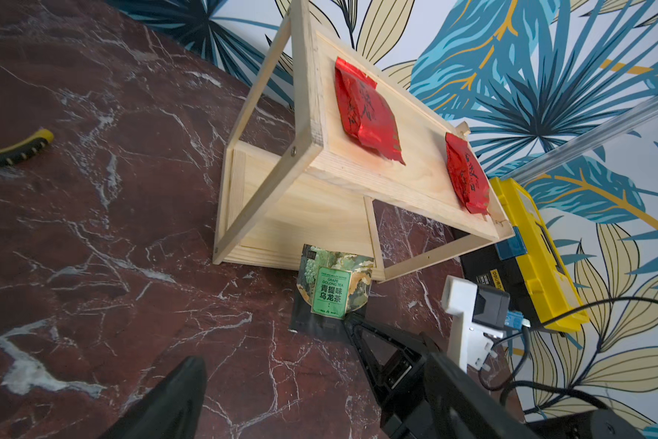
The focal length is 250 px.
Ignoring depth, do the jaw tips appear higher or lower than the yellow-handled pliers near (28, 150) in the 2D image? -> The jaw tips are lower in the 2D image.
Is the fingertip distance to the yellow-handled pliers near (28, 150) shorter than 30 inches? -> yes
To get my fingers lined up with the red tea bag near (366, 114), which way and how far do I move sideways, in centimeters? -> Should be 4.3 centimeters to the right.
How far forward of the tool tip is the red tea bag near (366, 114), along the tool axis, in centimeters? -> Something like 16.1 centimeters.
